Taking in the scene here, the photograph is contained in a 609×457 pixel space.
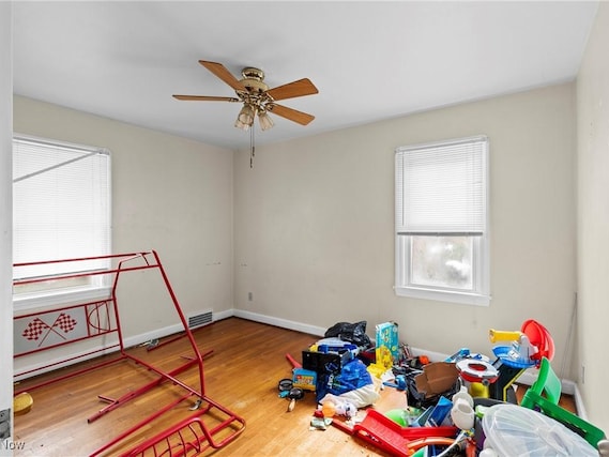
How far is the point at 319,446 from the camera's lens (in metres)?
1.97

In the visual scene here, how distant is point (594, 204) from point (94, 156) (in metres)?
4.14

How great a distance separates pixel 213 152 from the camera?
4476mm

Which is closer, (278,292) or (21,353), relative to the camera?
(21,353)

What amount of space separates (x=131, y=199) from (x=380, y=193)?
9.10 ft

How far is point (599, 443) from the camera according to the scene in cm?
83

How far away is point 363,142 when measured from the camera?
11.6ft

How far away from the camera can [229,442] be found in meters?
2.00

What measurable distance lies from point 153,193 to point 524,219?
384cm

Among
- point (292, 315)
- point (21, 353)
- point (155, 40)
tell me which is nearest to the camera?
point (155, 40)

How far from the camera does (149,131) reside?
3.73 metres

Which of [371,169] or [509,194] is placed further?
[371,169]

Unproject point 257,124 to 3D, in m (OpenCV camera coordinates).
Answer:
(-0.53, -1.18, 3.61)

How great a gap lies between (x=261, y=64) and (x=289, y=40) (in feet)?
1.15

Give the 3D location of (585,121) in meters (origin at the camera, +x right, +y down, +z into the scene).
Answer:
(1.79, -0.68, 2.00)

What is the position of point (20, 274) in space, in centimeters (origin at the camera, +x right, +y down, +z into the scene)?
(-251, 41, 283)

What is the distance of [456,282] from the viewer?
119 inches

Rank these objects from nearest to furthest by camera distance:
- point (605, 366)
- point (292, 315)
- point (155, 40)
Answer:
point (605, 366), point (155, 40), point (292, 315)

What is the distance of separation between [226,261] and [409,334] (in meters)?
2.73

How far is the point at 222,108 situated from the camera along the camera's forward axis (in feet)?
10.2

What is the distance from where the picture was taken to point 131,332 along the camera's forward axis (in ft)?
11.7

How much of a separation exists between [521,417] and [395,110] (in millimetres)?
2691

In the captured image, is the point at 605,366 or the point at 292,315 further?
the point at 292,315
